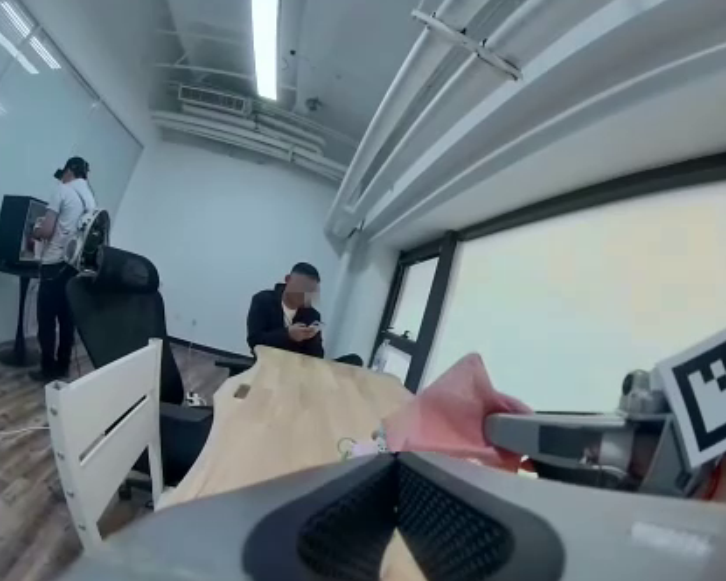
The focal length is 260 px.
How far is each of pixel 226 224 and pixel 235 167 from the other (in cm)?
82.5

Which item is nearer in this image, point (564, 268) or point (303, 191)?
point (564, 268)

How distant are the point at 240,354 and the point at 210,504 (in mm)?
3696

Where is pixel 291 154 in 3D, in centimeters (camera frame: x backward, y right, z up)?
(-314.5, -91.2, 171.4)

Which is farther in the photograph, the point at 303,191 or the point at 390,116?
the point at 303,191

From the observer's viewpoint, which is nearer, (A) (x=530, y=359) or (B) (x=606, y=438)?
(B) (x=606, y=438)

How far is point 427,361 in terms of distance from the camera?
1714 mm

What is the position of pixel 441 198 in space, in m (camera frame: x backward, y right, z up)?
(-1.502, 0.462, 0.557)

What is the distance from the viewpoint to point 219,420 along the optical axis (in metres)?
0.497

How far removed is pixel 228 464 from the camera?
36.4cm

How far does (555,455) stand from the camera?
12.9cm

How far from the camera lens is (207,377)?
2415 millimetres

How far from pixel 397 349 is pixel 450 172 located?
1.407 meters

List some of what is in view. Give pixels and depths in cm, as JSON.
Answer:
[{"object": "cloth", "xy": [450, 408], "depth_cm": 19.9}]

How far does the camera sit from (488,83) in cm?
80.8

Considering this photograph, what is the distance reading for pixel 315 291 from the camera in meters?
1.615

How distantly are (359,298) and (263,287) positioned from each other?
146.7 cm

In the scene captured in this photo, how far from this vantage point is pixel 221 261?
3.281 m
